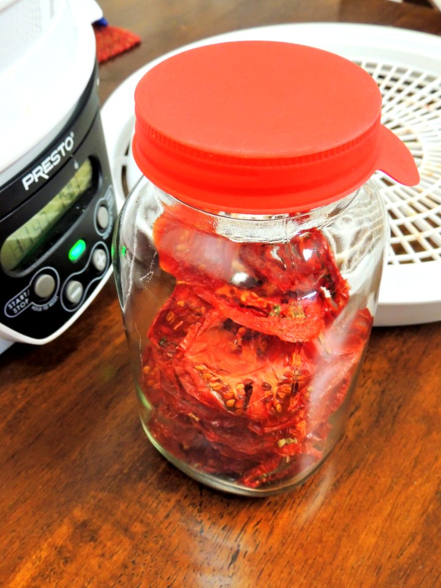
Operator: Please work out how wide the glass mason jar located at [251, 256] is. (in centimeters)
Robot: It measures about 11 centimeters.
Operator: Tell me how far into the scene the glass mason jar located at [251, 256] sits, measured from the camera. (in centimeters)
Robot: Close to 33 centimeters.
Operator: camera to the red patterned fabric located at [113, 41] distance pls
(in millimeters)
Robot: 649 millimeters or so.
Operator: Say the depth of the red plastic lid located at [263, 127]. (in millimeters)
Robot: Close to 281 millimeters.
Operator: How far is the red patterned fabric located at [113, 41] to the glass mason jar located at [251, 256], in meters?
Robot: 0.38 meters or so.
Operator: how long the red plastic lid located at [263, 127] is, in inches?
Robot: About 4 inches.
